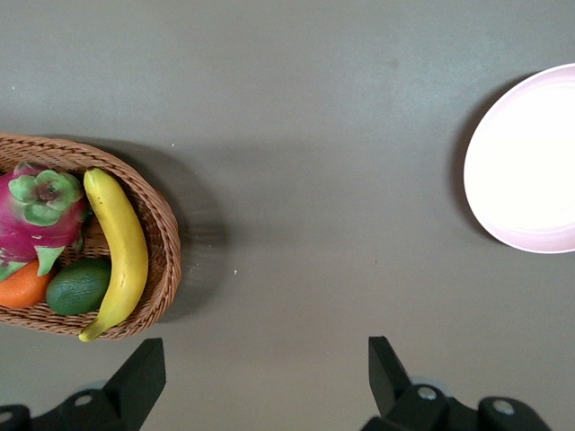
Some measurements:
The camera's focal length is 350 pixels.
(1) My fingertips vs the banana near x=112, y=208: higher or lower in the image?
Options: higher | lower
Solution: lower
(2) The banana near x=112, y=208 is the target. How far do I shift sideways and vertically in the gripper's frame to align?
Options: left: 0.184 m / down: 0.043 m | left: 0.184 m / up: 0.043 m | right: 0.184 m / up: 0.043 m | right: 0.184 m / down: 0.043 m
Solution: left: 0.184 m / up: 0.043 m
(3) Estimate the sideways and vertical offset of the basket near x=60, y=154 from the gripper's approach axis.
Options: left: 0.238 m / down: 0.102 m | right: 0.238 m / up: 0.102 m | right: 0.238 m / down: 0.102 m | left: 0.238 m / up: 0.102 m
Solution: left: 0.238 m / up: 0.102 m
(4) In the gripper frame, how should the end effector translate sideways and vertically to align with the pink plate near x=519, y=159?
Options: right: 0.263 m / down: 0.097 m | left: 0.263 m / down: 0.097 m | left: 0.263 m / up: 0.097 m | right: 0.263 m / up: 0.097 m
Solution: right: 0.263 m / up: 0.097 m
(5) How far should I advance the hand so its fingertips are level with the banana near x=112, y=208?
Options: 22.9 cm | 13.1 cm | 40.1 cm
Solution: 22.9 cm
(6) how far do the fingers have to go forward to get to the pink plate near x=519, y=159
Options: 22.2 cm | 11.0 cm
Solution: 22.2 cm
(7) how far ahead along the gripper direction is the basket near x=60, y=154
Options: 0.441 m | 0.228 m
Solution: 0.228 m
